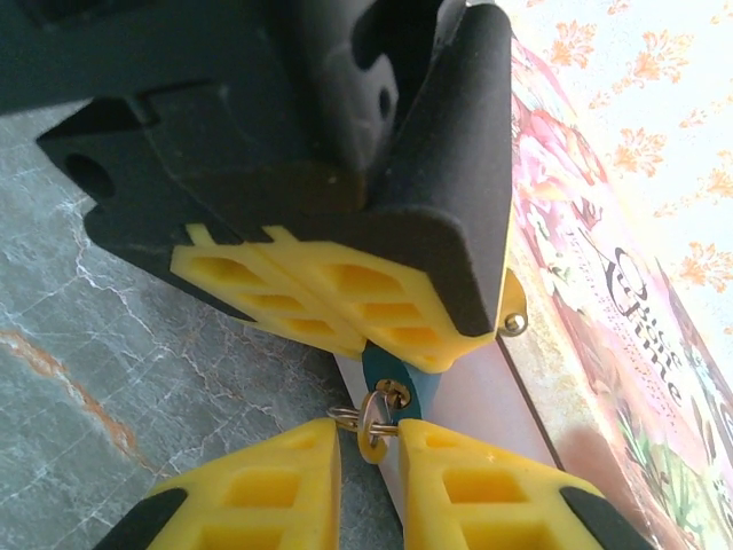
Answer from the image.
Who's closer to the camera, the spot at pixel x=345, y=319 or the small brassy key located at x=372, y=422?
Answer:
spot at pixel x=345, y=319
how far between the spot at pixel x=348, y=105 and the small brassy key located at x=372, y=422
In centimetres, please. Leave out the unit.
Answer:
7.5
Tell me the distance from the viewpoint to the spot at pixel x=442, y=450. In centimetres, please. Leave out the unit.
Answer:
7.6
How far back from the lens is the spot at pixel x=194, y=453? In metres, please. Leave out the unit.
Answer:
0.153
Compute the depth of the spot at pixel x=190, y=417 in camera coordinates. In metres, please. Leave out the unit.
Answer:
0.156
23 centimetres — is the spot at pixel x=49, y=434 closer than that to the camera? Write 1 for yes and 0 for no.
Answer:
1
